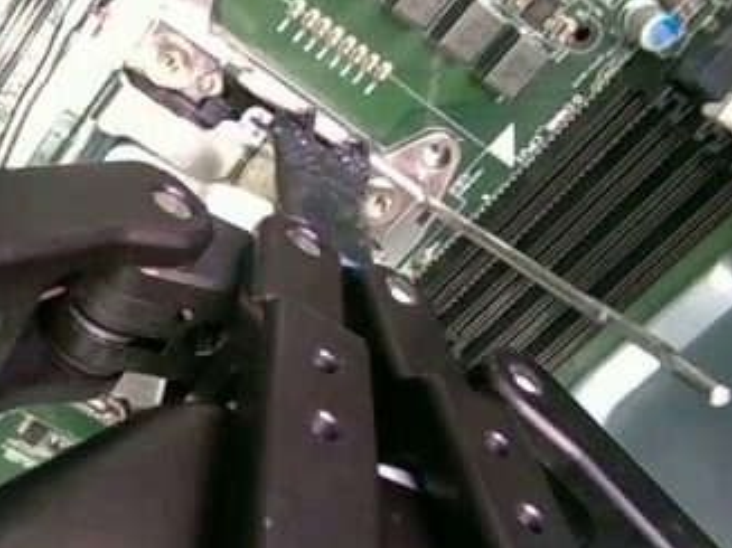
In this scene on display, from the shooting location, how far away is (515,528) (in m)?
0.086

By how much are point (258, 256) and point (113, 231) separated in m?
0.022

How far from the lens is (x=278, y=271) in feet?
0.362

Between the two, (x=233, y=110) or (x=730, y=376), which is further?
(x=730, y=376)

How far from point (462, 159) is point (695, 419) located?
68mm

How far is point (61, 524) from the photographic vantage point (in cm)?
6.6

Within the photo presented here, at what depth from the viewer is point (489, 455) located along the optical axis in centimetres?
9.5

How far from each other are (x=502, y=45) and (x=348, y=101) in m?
0.028

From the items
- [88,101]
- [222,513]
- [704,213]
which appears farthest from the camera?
[704,213]

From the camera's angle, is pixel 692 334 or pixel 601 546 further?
pixel 692 334

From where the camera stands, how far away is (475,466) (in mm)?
92

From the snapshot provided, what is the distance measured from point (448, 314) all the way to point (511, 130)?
0.134 ft

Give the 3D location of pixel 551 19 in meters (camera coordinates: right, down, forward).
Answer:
(0.031, -0.044, 0.158)

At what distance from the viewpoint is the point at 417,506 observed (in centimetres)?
9.5

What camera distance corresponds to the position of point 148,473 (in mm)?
76

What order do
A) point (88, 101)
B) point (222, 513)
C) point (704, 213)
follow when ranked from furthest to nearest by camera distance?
point (704, 213) > point (88, 101) > point (222, 513)

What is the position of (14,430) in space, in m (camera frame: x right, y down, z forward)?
(-0.079, 0.035, 0.191)

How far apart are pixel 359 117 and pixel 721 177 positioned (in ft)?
0.228

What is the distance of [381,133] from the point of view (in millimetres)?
165

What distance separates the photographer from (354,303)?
123 millimetres

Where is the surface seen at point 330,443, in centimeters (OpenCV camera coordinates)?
(-0.3, 1.5, 8.2)

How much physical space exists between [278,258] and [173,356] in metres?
0.019

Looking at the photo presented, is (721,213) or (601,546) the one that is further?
(721,213)
